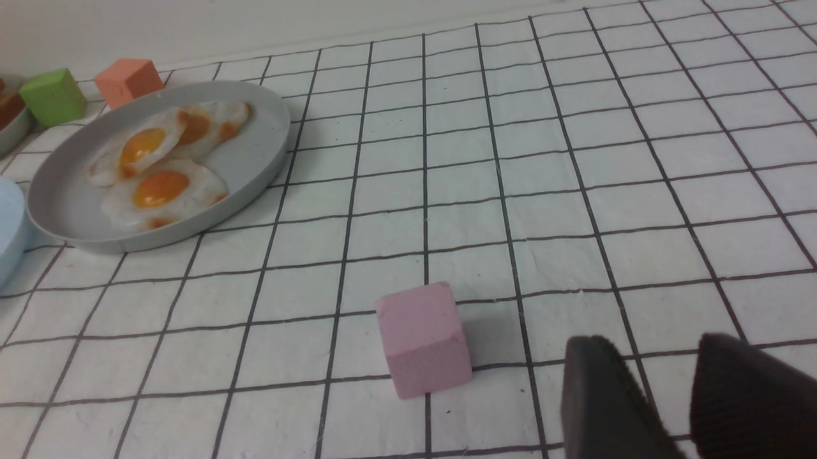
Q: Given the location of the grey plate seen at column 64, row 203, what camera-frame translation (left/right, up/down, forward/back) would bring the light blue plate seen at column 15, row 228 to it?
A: right: 1.1 centimeters, then up: 1.9 centimeters, then forward: 3.5 centimeters
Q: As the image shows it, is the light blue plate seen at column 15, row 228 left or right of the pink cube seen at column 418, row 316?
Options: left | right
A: left
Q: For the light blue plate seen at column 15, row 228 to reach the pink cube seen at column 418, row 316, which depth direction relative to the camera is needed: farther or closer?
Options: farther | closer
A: closer
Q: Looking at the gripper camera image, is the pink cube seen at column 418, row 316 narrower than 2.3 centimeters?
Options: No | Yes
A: No
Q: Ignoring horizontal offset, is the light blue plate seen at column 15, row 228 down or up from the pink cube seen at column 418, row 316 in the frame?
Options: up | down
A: up
